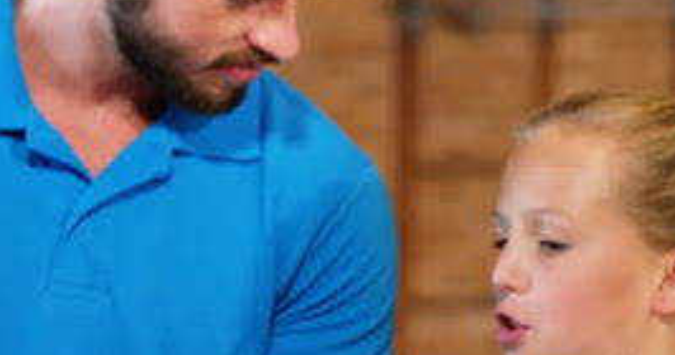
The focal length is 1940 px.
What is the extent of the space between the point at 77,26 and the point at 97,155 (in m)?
0.17

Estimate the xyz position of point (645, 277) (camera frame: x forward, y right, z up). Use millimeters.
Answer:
(2438, 388, -126)

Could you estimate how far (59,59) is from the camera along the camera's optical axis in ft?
8.10

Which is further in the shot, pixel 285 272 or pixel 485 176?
pixel 485 176

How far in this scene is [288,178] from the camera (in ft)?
8.07

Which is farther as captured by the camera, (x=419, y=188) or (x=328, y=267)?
(x=419, y=188)

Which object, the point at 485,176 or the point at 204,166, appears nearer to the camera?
the point at 204,166

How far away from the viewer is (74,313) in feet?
7.67

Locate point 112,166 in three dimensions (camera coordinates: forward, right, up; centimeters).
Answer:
(240, -28, 1)

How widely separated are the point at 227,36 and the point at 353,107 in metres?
4.31

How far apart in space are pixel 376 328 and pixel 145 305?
32 centimetres

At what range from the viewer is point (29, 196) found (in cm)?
239

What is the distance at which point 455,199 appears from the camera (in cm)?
650

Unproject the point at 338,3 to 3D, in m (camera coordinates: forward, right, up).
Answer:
(6.67, 0.00, 0.60)

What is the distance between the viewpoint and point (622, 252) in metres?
2.43

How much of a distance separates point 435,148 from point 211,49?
13.8 ft

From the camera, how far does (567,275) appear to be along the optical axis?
241 cm

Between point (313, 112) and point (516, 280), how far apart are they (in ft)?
1.22

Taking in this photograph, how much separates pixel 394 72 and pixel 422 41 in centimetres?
15

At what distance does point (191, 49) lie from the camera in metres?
2.34

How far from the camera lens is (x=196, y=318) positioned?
2376 millimetres
